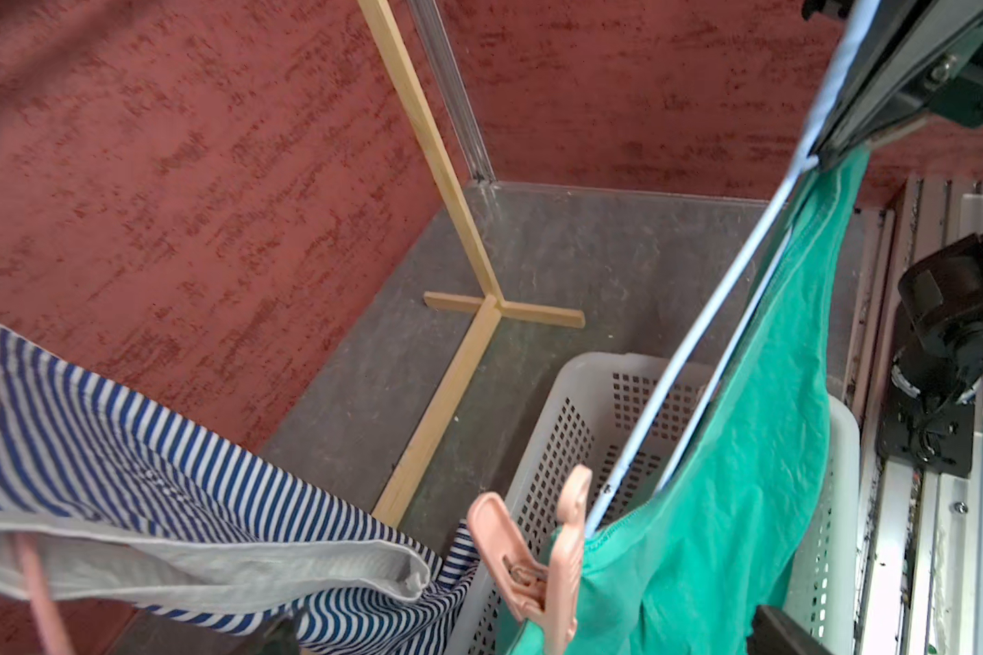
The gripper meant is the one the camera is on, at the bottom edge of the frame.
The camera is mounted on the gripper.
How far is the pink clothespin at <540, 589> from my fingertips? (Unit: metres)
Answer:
About 0.039 m.
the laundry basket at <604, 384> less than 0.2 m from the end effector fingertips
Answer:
No.
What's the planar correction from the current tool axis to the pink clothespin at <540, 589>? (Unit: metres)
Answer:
0.004 m right / 0.025 m down.
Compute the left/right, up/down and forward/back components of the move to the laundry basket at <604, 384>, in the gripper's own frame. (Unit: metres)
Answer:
0.085 m right / 0.145 m down / 0.371 m forward.
